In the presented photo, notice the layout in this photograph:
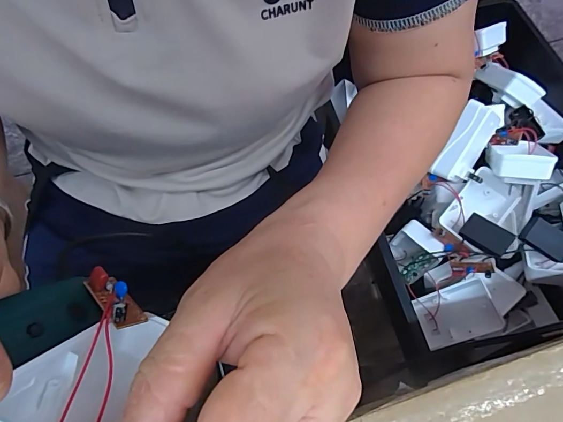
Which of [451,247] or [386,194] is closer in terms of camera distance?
[386,194]

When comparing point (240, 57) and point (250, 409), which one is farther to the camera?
point (240, 57)

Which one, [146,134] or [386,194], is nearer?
[386,194]

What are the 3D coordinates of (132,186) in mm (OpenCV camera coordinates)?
(-127, -21, 323)

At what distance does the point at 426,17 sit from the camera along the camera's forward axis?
21.5 centimetres

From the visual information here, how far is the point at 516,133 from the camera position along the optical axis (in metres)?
0.436

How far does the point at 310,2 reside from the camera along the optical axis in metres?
0.203

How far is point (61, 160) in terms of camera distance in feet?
1.041

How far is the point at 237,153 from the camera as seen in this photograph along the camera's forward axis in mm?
306

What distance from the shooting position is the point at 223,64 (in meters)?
0.214

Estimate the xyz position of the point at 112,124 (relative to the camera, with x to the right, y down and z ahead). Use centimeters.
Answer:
(-10.4, -5.3, 23.2)

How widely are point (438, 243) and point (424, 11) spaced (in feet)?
0.926

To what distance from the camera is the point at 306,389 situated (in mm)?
108

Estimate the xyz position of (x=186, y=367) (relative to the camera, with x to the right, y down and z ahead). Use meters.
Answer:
(-0.030, 0.049, 0.119)

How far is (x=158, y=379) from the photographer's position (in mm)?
115

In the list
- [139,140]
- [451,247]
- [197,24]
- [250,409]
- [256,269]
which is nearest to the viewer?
[250,409]

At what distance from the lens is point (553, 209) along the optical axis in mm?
493

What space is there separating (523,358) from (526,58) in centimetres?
53.4

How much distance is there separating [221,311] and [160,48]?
0.152 m

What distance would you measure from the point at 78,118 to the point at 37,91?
25mm

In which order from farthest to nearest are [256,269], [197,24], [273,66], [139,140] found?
[139,140] → [273,66] → [197,24] → [256,269]

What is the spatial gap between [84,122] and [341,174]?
15.9 centimetres

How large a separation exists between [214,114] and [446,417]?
0.215 m
